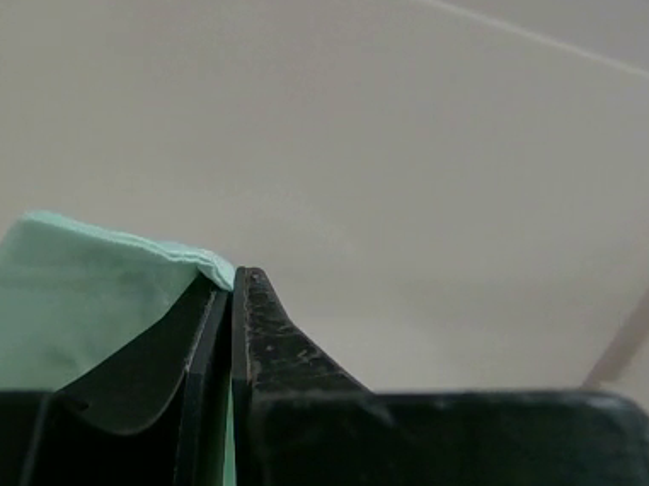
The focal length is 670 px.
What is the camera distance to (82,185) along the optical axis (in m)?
0.516

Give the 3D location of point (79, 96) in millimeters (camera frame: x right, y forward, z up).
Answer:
(-181, 471, 108)

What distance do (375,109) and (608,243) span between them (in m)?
0.393

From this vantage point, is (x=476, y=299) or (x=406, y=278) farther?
(x=476, y=299)

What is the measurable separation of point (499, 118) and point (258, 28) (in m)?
0.263

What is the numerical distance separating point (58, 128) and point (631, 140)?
57.8 centimetres

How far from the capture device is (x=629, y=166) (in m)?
0.753

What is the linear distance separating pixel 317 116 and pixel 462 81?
0.138 m

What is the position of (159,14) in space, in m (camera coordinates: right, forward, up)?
(-0.118, 0.459, 0.163)

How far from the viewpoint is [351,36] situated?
53.0 centimetres

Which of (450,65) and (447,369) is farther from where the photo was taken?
(447,369)

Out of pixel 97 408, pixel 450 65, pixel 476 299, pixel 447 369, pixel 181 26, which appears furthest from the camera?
pixel 447 369

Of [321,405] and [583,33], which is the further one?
[583,33]

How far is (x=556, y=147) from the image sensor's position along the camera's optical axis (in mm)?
693

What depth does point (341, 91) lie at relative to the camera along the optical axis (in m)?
0.557

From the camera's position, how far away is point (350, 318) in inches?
28.78

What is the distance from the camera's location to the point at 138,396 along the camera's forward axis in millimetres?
76

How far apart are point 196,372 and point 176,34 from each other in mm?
430

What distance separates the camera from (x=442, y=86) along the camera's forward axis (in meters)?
0.594

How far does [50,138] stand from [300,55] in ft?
0.672

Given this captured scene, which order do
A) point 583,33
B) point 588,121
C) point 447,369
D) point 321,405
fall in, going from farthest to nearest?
point 447,369
point 588,121
point 583,33
point 321,405

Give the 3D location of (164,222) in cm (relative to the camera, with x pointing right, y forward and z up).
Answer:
(-13.9, 56.8, 1.8)

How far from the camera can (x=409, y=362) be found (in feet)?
2.682
